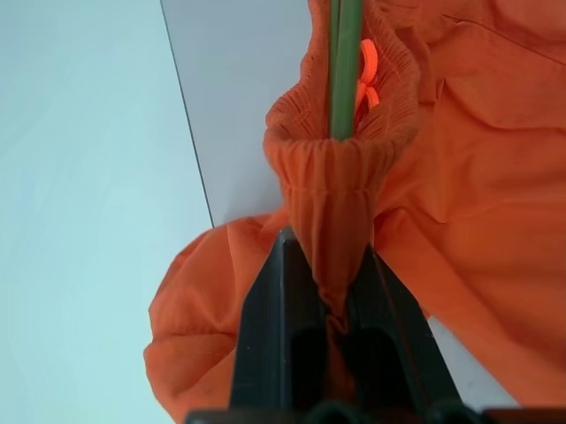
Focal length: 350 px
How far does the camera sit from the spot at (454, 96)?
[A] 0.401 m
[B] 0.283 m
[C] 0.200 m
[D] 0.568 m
C

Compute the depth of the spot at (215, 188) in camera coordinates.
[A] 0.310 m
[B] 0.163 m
A

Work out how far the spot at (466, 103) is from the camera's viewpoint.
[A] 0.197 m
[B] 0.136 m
A

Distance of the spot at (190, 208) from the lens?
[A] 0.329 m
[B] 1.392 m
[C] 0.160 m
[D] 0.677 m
A

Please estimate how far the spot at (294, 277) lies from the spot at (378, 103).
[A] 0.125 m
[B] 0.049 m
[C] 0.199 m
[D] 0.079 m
B

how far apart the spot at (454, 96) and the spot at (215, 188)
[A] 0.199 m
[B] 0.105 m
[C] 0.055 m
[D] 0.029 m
A

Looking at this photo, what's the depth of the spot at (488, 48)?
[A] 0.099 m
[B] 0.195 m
B

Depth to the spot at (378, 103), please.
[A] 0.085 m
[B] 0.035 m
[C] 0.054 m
A

